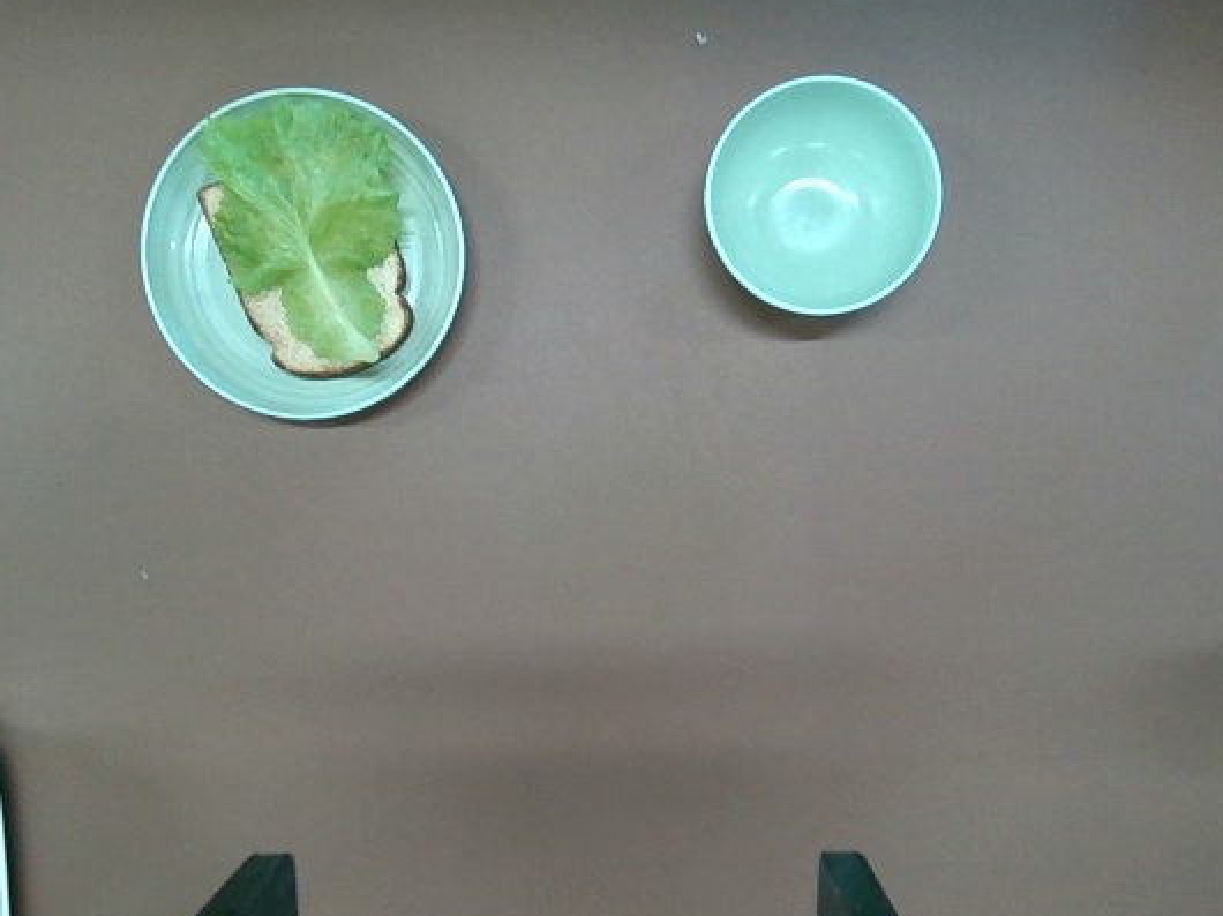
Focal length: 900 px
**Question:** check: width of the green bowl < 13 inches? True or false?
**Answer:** true

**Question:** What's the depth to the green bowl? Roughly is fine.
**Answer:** I'd estimate 21 inches.

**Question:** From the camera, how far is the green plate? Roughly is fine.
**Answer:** The depth is 22 inches.

